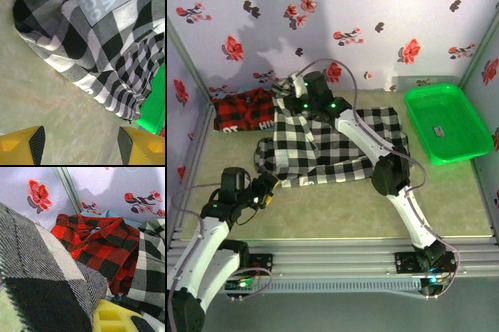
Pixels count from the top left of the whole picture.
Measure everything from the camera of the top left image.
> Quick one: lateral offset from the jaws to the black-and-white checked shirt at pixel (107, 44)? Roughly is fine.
right 4cm
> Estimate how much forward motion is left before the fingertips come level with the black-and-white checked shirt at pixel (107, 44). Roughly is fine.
15cm
